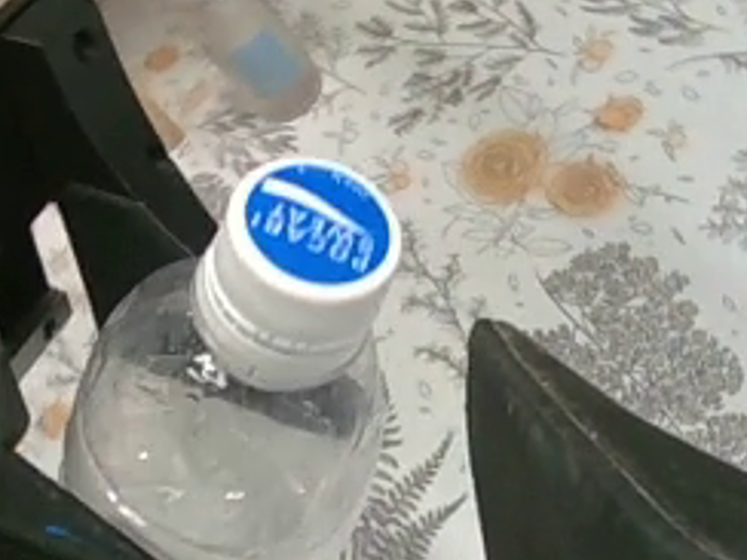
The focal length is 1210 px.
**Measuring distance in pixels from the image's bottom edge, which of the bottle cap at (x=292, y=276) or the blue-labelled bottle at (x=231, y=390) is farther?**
the bottle cap

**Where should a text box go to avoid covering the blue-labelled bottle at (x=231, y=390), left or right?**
right

